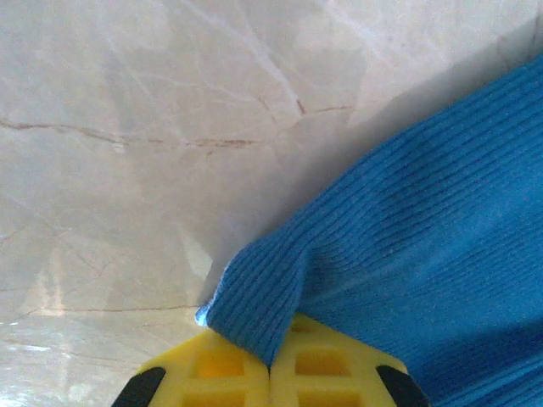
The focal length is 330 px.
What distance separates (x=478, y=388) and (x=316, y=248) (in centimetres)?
9.0

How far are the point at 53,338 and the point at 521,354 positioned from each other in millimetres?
145

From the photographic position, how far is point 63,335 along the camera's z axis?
0.308ft

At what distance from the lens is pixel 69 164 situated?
61mm

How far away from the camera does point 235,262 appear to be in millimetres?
74

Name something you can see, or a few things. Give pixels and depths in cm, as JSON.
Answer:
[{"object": "ribbed blue cloth", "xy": [424, 246], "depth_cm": 7.3}]

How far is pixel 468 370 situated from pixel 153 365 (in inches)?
4.07

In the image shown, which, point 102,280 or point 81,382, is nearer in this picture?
point 102,280

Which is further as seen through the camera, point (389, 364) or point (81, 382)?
point (81, 382)

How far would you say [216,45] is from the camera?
51 millimetres

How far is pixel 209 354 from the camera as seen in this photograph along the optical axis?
0.070m

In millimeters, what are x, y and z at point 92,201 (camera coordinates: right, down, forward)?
(-35, -1, 67)

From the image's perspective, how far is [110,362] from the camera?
0.105m

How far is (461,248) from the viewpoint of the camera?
7.8 centimetres

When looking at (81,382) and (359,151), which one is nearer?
(359,151)

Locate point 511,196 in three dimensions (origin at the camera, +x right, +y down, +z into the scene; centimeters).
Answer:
(5.1, -0.2, 6.9)

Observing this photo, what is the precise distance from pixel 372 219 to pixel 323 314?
3.2cm

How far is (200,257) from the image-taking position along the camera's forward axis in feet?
0.258
